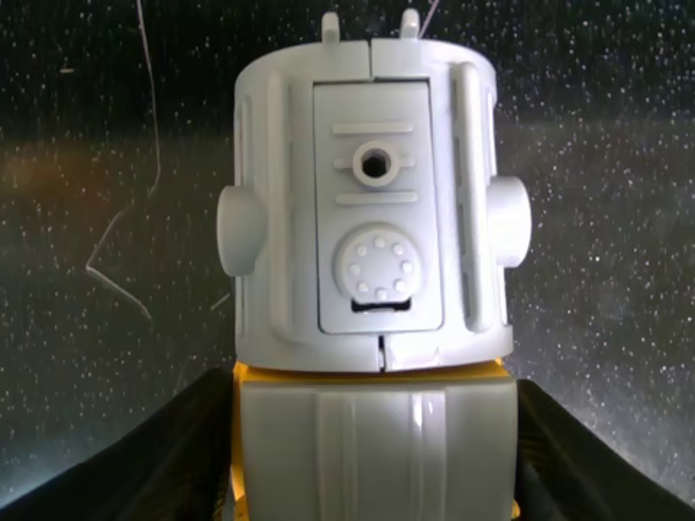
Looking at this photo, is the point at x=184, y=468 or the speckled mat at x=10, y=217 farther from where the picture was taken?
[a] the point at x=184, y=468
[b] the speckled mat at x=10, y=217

[b]

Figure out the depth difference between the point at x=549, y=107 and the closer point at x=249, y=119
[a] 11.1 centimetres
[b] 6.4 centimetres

[b]

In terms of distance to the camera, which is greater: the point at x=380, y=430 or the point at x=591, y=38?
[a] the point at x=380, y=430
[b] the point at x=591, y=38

[b]

